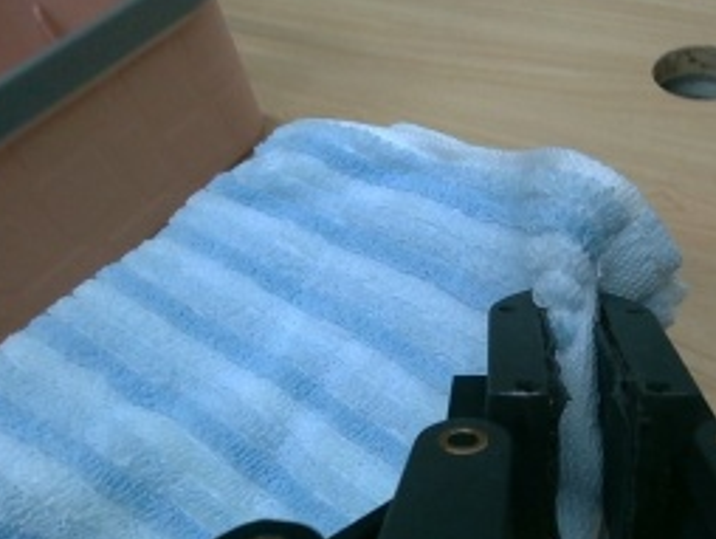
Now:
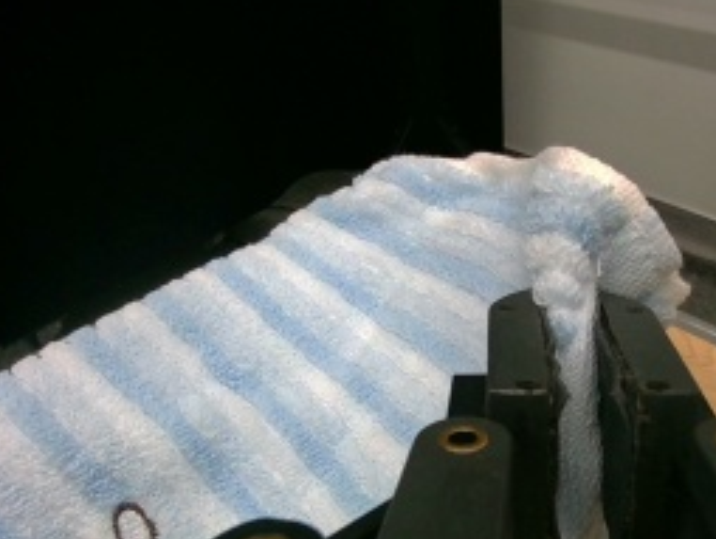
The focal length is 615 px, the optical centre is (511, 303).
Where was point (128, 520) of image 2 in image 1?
moved
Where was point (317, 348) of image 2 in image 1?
moved
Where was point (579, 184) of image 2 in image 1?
moved
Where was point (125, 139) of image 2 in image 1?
out of view
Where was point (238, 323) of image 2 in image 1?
moved
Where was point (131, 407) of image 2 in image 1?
moved
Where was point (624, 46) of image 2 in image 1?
out of view
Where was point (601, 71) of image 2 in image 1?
out of view
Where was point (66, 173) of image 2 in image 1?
out of view
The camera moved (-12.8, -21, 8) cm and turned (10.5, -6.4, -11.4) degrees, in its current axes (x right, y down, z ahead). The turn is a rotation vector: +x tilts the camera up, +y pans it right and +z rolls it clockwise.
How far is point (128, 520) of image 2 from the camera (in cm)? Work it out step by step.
Same point in image 1: it moved, so can't triangulate
Depth by eye ~ 10.9 cm
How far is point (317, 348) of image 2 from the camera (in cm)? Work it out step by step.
Same point in image 1: it moved, so can't triangulate
Depth by eye ~ 14.8 cm
